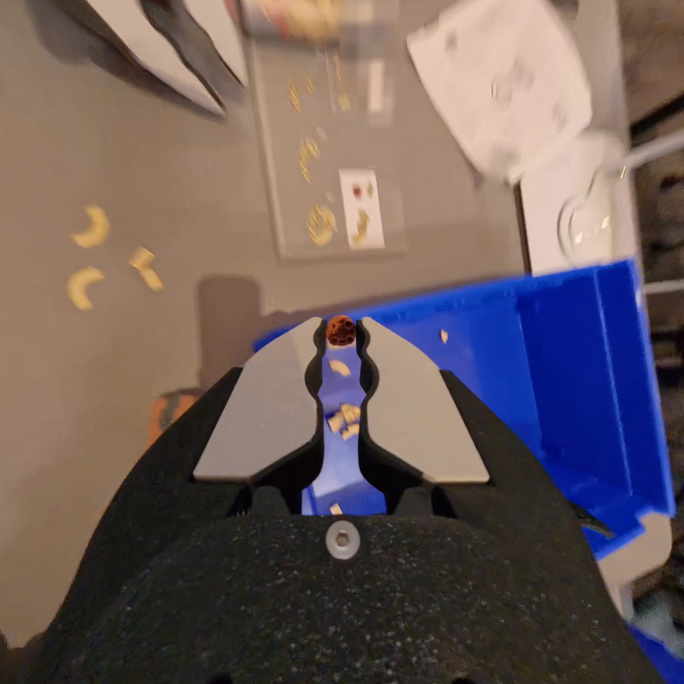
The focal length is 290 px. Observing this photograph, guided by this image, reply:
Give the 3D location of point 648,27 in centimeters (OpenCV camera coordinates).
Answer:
(164.0, -168.2, 153.5)

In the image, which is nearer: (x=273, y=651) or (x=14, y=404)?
(x=273, y=651)

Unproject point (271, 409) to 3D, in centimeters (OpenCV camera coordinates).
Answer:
(-2.0, 1.9, 7.9)

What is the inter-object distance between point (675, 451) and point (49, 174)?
8.521 ft

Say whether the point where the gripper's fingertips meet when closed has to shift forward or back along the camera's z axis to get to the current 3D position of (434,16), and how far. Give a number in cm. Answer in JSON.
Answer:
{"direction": "forward", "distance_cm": 14.6}

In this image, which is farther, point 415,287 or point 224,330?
point 415,287

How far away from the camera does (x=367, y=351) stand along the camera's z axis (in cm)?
10.3

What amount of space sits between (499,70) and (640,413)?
13.98 inches

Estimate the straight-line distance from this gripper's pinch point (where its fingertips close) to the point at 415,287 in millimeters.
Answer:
168

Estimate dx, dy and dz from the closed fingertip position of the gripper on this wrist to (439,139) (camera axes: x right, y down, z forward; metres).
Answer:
(0.100, -0.197, 0.149)

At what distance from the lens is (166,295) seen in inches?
9.08

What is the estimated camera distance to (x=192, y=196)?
0.235 meters

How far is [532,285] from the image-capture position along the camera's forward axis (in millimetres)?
219

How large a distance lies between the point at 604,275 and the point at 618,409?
0.118 metres

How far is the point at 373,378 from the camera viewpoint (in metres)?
0.091

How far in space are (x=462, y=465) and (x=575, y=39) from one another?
20.92 inches

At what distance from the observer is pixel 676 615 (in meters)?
1.560

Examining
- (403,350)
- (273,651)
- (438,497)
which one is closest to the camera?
(273,651)

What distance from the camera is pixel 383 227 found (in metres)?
0.277

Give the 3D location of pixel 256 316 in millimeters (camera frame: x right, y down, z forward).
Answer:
(-74, -22, 249)

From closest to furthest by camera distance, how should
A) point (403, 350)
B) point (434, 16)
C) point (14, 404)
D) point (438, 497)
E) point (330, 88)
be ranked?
point (438, 497) < point (403, 350) < point (14, 404) < point (330, 88) < point (434, 16)

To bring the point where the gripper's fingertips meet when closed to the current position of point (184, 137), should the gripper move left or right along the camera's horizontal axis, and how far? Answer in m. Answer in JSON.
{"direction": "left", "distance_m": 0.128}

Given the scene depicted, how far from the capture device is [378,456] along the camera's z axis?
0.227 ft

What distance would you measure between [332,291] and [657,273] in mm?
2158

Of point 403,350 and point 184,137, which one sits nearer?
point 403,350

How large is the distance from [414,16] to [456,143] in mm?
125

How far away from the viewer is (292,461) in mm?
67
